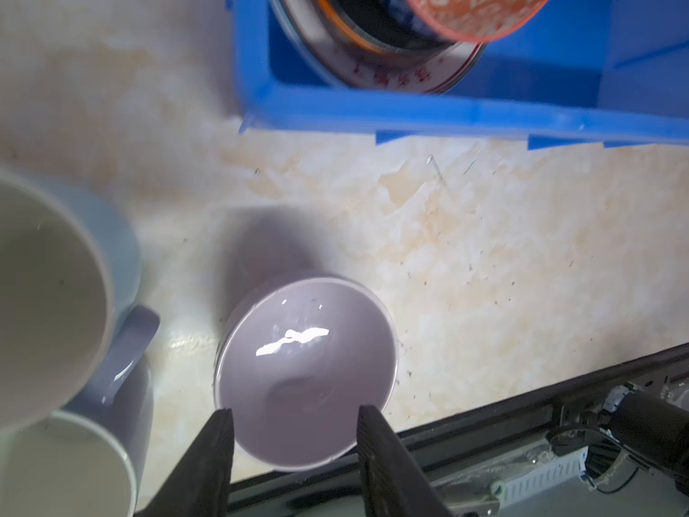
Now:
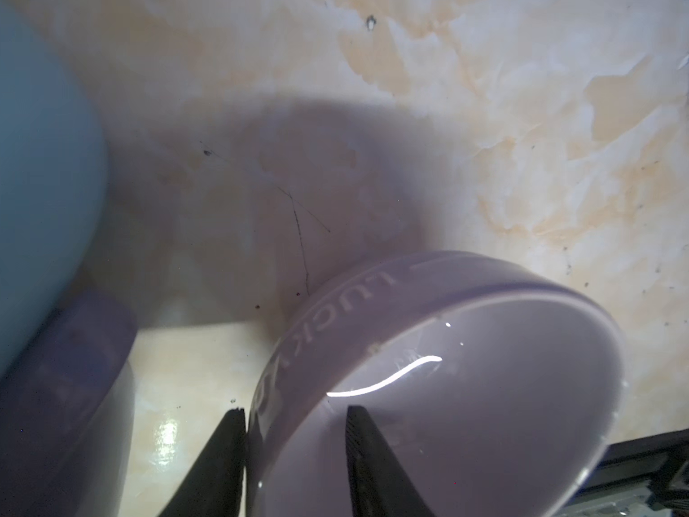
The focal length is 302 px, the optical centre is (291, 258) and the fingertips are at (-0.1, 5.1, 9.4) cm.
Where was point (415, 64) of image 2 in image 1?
[283, 185]
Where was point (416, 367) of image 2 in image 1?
[313, 339]
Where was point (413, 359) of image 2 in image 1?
[301, 329]
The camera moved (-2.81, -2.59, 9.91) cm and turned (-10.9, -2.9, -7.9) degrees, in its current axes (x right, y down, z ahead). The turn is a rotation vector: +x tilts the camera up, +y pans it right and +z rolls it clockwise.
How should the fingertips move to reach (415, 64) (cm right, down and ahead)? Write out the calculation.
In image 1: (283, 185)
Lens distortion: small
With the camera's turn undone = (283, 185) rotated by (10.9, 2.9, 7.9) degrees = (313, 121)
Disparity in x = 313 - 415 = -102 px
Pixels from centre = 313 - 291 = 22 px
Depth = (focal length * move right - pixels from centre * move ahead) / disparity = (302 * (-2.81) - 22 * 9.91) / (-102) = (-848.62 - 218.02) / (-102) = -1066.64 / (-102) = 10.5 cm
Right of the camera: about 4.3 cm
Down from the camera: about -6.3 cm
Offset = (right, down, depth) - fingertips = (4.3, -6.3, 10.5) - (-0.1, 5.1, 9.4) = (4.4, -11.4, 1.1) cm
If I closed now, would that point be between the fingertips? no
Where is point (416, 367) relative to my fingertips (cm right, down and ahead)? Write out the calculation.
In image 1: (313, 339)
Lens distortion: small
With the camera's turn undone = (313, 339) rotated by (10.9, 2.9, 7.9) degrees = (320, 283)
Disparity in x = 320 - 416 = -96 px
Pixels from centre = 320 - 291 = 29 px
Depth = (focal length * move right - pixels from centre * move ahead) / disparity = (302 * (-2.81) - 29 * 9.91) / (-96) = (-848.62 - 287.39) / (-96) = -1136.01 / (-96) = 11.8 cm
Right of the camera: about 4.9 cm
Down from the camera: about 4.0 cm
Offset = (right, down, depth) - fingertips = (4.9, 4.0, 11.8) - (-0.1, 5.1, 9.4) = (5.0, -1.1, 2.4) cm
If I closed now, would that point be between the fingertips? no
